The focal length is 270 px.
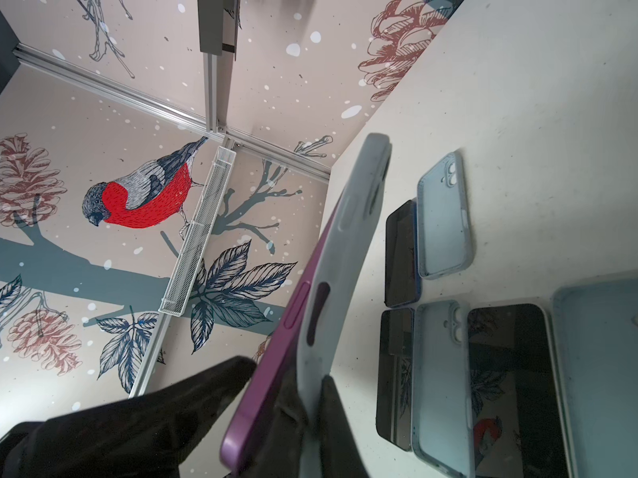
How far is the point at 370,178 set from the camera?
122mm

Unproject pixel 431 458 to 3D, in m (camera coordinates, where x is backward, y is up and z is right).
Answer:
(-0.274, -0.204, 0.110)

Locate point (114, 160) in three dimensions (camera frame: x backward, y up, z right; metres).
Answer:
(-0.755, 0.213, -0.595)

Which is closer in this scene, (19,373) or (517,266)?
(517,266)

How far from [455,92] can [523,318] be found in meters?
0.317

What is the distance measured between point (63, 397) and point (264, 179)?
73.5cm

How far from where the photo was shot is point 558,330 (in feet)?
0.660

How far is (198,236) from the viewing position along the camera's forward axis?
744mm

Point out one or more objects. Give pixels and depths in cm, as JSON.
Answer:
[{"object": "tabletop", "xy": [551, 103], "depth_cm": 25.8}, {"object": "phone", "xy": [273, 351], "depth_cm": 9.0}, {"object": "case", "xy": [343, 257], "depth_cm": 10.6}]

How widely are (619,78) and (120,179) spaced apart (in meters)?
0.968

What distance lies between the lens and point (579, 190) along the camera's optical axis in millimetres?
218

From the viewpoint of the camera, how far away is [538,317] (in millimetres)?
212

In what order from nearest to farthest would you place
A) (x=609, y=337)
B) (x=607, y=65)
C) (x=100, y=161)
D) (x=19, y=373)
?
1. (x=609, y=337)
2. (x=607, y=65)
3. (x=19, y=373)
4. (x=100, y=161)

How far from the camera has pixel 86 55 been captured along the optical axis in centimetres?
71.1

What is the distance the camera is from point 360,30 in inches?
21.07

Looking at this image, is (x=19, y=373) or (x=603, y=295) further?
(x=19, y=373)

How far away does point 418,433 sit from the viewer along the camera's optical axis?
0.968 ft

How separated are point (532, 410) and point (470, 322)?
7.6cm
